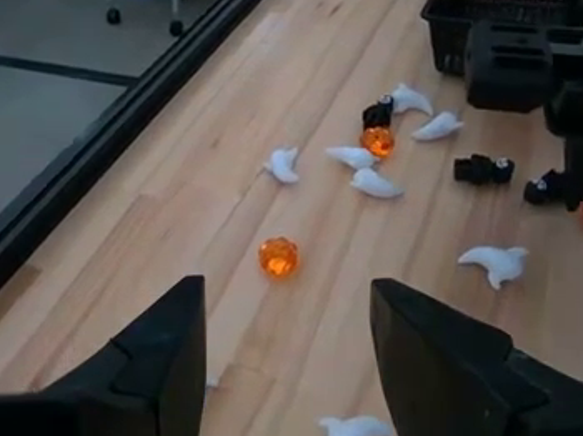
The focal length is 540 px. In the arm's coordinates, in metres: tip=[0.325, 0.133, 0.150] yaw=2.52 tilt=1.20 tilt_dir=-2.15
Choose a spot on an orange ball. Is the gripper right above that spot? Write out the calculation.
Orange ball: pixel (280, 258)
Going straight down, the gripper lands: below the image
Error right in the image ≈ -0.019 m
Error up in the image ≈ 0.143 m
Image right, in the arm's axes = (cos(yaw), sin(yaw)) = (cos(2.52), sin(2.52)) = (-0.813, 0.582)
Image up, in the arm's axes = (-sin(yaw), cos(yaw)) = (-0.582, -0.813)
Move = error right × image right + error up × image up = -0.019 × (-0.813, 0.582) + 0.143 × (-0.582, -0.813) = (-0.068, -0.127) m
New position = tip + move = (0.325, 0.133) + (-0.068, -0.127) = (0.257, 0.006) m
Length of the move = √((-0.068)² + (-0.127)²) = 0.144 m
Lined up (within 0.02 m)? 0.144 ≥ 0.02, so no
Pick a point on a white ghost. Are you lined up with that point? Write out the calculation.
White ghost: pixel (357, 431)
Going straight down, the gripper lands: below the image
Error right in the image ≈ 0.012 m
Error up in the image ≈ 0.045 m
Image right, in the arm's axes = (cos(yaw), sin(yaw)) = (cos(2.52), sin(2.52)) = (-0.813, 0.582)
Image up, in the arm's axes = (-sin(yaw), cos(yaw)) = (-0.582, -0.813)
Move = error right × image right + error up × image up = 0.012 × (-0.813, 0.582) + 0.045 × (-0.582, -0.813) = (-0.036, -0.030) m
New position = tip + move = (0.325, 0.133) + (-0.036, -0.030) = (0.289, 0.103) m
Length of the move = √((-0.036)² + (-0.030)²) = 0.047 m
Lined up (within 0.02 m)? 0.047 ≥ 0.02, so no
